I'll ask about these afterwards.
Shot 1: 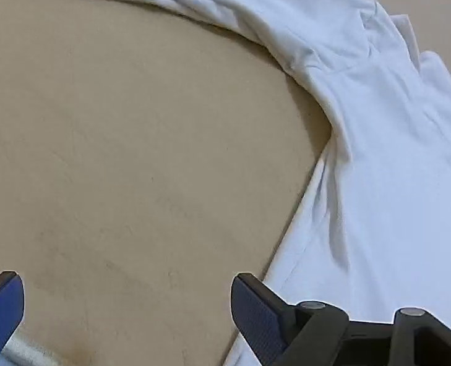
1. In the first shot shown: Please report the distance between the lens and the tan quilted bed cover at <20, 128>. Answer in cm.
From the look of it, the tan quilted bed cover at <20, 128> is 28.8 centimeters from the camera.
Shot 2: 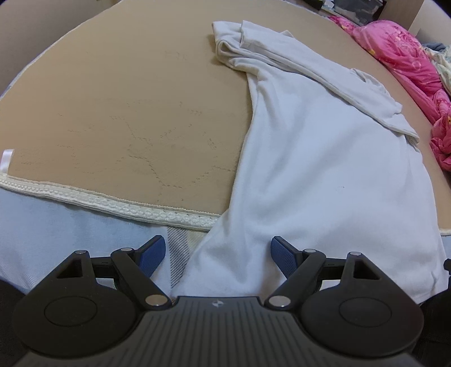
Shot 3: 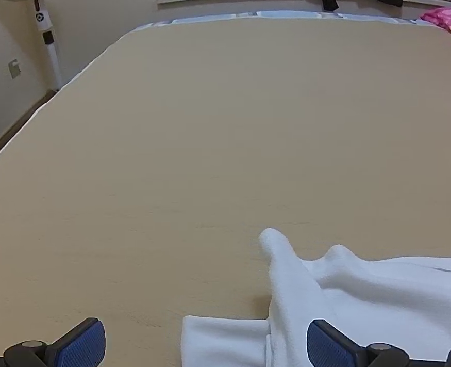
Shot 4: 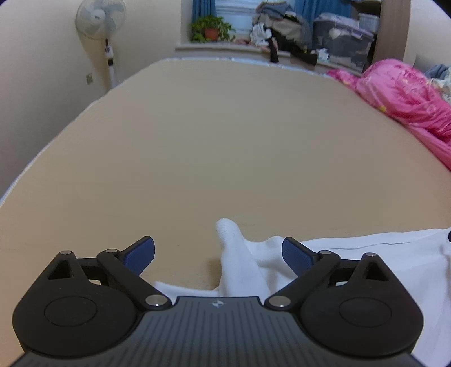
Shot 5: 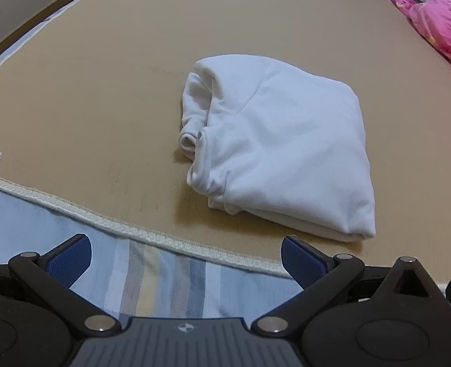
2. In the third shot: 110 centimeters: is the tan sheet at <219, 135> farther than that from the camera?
no
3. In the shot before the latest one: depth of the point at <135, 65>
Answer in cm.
Relative to the camera, the point at <135, 65> sits at a depth of 157.1 centimeters.
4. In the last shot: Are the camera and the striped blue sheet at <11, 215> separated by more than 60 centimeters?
no
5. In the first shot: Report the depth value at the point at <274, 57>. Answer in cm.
The point at <274, 57> has a depth from the camera of 43.0 centimeters.
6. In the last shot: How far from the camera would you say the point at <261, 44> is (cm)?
The point at <261, 44> lies at roughly 56.1 centimeters from the camera.
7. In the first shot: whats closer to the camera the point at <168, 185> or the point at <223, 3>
Between the point at <223, 3> and the point at <168, 185>, the nearer to the camera turns out to be the point at <168, 185>.
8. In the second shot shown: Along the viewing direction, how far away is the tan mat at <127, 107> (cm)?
The camera's distance to the tan mat at <127, 107> comes out to 21.6 centimeters.
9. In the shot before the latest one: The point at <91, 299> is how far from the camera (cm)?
Looking through the camera, the point at <91, 299> is about 5.3 centimeters away.
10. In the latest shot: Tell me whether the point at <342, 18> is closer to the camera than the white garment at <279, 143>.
no
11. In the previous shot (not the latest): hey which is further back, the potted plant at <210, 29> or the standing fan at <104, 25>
Of the potted plant at <210, 29> and the standing fan at <104, 25>, the more remote from the camera is the potted plant.
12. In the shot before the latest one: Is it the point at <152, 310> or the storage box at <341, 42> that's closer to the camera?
Between the point at <152, 310> and the storage box at <341, 42>, the one that comes first in depth is the point at <152, 310>.
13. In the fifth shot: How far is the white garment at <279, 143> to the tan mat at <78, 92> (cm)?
A straight line from the white garment at <279, 143> to the tan mat at <78, 92> would be 30.2 centimeters long.
